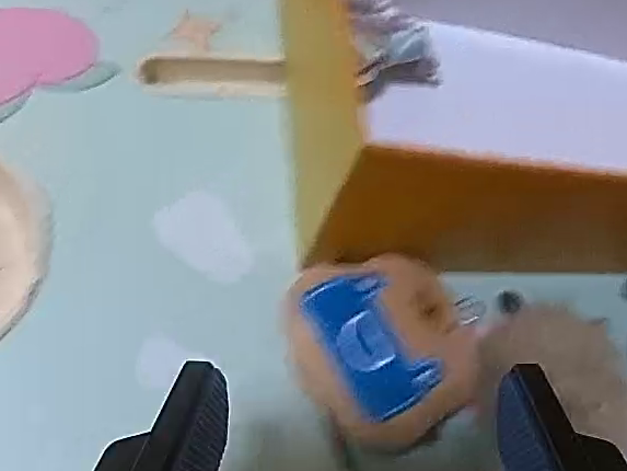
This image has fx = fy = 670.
To get to the brown plush toy, must the orange box at pixel column 589, row 61 move right or left in the picture? Answer in JSON.
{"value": "left"}

Based on the image, is the brown plush toy less than 0.07 metres across? Answer in JSON.
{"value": true}

Quick one: is the orange box at pixel column 589, row 61 closer to the lens than the brown plush toy, or farther? Answer in JSON.
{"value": "farther"}

Regarding the picture, is the brown plush toy down or up from the orange box at pixel column 589, row 61? Answer in JSON.
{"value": "down"}

